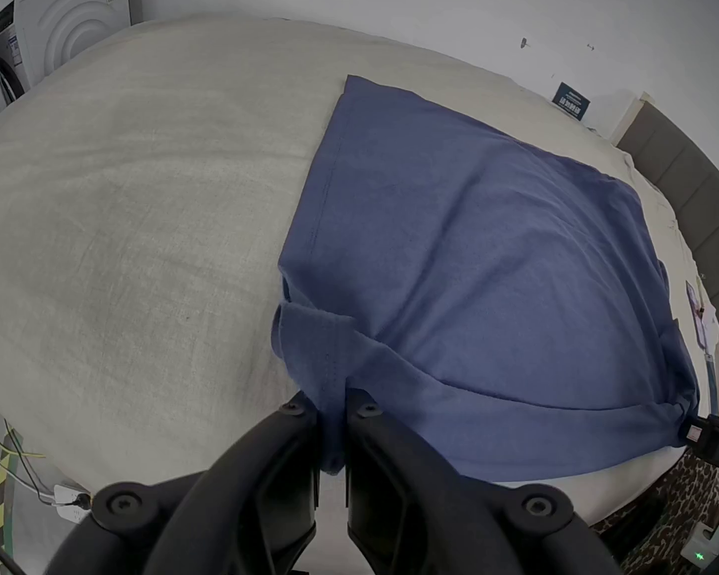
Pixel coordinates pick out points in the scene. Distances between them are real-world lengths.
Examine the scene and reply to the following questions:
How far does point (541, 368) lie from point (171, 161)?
1.163 ft

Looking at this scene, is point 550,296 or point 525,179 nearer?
point 550,296

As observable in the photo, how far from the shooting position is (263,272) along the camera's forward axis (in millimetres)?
170

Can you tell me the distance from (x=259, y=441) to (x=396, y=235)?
0.171 metres

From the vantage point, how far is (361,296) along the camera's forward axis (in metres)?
0.176

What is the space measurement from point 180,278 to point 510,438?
0.785ft

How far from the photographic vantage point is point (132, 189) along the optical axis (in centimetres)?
17.5

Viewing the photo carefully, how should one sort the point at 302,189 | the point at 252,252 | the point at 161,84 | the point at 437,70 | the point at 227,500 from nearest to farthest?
the point at 227,500 → the point at 252,252 → the point at 302,189 → the point at 161,84 → the point at 437,70

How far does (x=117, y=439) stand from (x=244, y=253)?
14.0 cm

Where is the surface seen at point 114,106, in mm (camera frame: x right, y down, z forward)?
(-324, -240, 225)

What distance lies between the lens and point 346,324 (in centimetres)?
12.6

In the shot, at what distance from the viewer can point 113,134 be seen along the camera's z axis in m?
0.200

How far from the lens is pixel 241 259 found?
170 millimetres

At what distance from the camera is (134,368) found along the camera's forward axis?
4.76 inches

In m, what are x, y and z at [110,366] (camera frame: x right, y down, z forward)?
(-0.141, 0.049, 0.116)

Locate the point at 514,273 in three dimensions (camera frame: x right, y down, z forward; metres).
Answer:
(0.135, -0.010, 0.224)

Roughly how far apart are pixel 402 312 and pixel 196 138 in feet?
0.814

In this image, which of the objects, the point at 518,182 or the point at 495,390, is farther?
the point at 518,182

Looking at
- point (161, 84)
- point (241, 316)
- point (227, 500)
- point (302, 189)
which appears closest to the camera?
point (227, 500)

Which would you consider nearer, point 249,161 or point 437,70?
point 249,161

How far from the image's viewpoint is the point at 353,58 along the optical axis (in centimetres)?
42.3

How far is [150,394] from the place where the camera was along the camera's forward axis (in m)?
0.118

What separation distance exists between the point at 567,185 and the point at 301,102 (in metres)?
0.416
